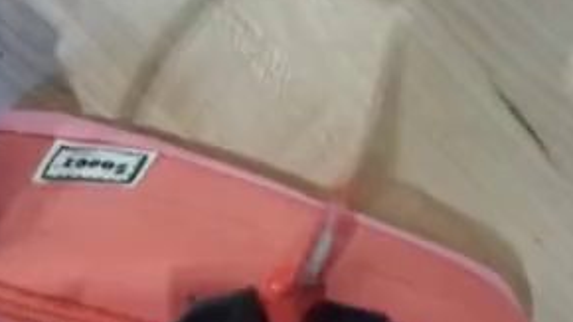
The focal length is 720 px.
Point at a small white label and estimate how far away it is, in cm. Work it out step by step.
Location: (80, 162)
Edges: (44, 161), (151, 164)
Size in pixels = sqrt((151 - 44)**2 + (164 - 161)**2) = 107 px
True size ~ 3.6 cm
Depth = focal length * true size / size in pixels = 720 * 3.6 / 107 = 24.2 cm
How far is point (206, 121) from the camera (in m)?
0.264
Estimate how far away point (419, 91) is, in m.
0.251
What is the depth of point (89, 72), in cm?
26.3
